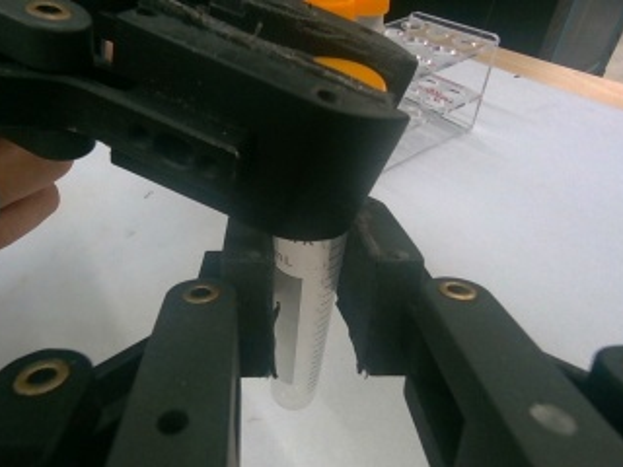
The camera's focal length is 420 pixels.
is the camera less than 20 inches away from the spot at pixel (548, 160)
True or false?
True.
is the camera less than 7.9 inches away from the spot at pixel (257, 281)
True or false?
True.
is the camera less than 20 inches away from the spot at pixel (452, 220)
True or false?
True.
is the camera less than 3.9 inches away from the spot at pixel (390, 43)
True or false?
True.
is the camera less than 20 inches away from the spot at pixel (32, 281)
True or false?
True.
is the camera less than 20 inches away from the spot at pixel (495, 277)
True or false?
True.
